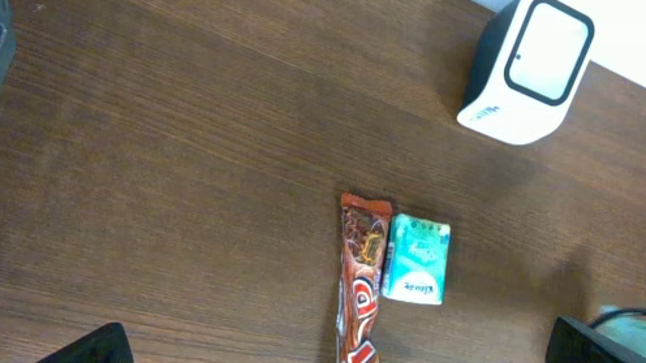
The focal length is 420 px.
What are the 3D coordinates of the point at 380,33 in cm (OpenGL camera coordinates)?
(5.9, 15.0, -43.0)

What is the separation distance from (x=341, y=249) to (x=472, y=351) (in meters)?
0.172

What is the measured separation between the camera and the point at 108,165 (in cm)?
35.1

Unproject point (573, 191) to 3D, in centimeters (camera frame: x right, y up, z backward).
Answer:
(28.7, -1.2, -46.8)

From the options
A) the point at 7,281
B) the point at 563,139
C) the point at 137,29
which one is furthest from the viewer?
the point at 563,139

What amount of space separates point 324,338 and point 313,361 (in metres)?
0.021

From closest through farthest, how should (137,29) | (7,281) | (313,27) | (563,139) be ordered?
(7,281)
(137,29)
(313,27)
(563,139)

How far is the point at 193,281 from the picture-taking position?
13.99 inches

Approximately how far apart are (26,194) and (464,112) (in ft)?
1.272

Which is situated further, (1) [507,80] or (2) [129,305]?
(1) [507,80]

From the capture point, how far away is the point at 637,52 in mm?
464

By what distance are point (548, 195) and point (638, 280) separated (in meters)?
0.160

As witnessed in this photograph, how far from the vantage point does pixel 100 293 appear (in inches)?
13.28

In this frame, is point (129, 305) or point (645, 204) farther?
point (645, 204)

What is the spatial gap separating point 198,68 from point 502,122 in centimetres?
29.2

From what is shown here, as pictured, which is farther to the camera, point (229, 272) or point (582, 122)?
point (582, 122)

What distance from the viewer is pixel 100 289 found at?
33.8 centimetres

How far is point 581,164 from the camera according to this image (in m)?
0.476

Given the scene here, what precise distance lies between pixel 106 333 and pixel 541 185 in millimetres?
469

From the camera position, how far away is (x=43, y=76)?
34.8cm

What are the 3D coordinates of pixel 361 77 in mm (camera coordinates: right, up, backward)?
(38, 102, -419)

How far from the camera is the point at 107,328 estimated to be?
8.9cm

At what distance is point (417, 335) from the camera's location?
1.307 ft
